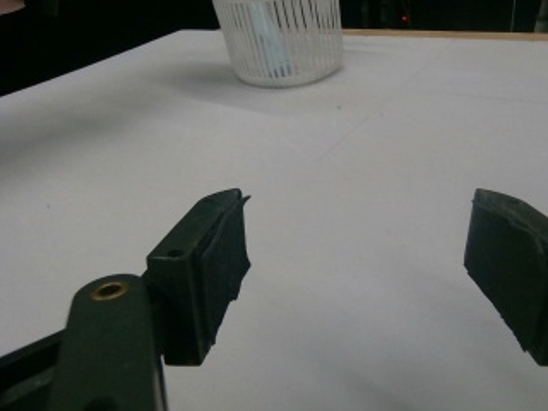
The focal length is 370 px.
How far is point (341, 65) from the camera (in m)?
0.390
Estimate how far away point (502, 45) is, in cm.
38.8
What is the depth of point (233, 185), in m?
0.248
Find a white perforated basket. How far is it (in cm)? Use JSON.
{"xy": [283, 33], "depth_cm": 33.4}
